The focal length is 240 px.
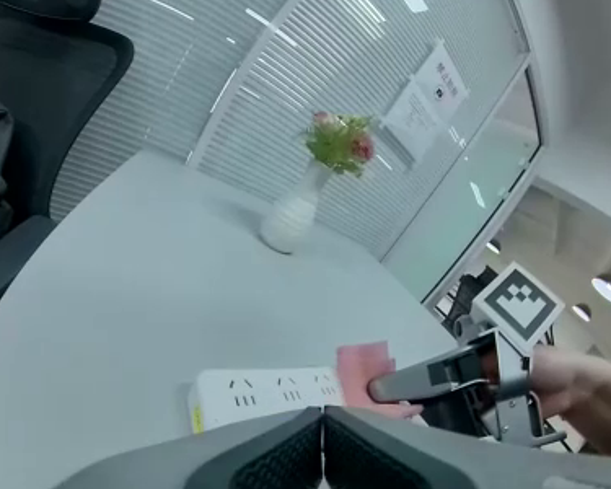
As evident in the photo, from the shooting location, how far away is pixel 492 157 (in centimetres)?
160.3

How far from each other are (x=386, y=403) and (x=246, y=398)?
12.8cm

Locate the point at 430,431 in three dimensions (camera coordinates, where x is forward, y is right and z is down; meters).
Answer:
(0.068, 0.046, 0.068)

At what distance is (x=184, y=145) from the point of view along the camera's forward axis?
79.3 centimetres

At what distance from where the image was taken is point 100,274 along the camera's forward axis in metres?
0.215

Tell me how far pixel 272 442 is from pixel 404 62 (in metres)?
1.313

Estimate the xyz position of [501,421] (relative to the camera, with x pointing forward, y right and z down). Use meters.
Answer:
(0.126, 0.154, 0.134)

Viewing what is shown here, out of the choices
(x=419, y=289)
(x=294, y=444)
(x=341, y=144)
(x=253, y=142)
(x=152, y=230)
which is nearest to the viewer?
(x=294, y=444)

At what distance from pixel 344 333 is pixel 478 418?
0.803 ft

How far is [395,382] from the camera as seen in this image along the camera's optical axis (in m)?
0.185

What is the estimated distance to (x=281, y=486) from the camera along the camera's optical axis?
0.060 m

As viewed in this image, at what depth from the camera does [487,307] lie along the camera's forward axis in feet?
0.552

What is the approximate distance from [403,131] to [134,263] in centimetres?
122.7

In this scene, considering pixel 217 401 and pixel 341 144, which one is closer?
pixel 217 401

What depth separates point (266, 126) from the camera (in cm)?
87.3

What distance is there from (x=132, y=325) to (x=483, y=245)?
106.44 inches

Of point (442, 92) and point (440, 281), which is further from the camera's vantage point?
point (440, 281)

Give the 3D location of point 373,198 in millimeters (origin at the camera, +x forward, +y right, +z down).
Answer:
(1251, 349, -247)

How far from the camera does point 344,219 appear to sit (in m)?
1.229

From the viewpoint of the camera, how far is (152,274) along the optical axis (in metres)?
0.262

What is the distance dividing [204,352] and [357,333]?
27.9cm

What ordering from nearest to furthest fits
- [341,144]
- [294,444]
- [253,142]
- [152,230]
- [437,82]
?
[294,444] < [152,230] < [341,144] < [253,142] < [437,82]
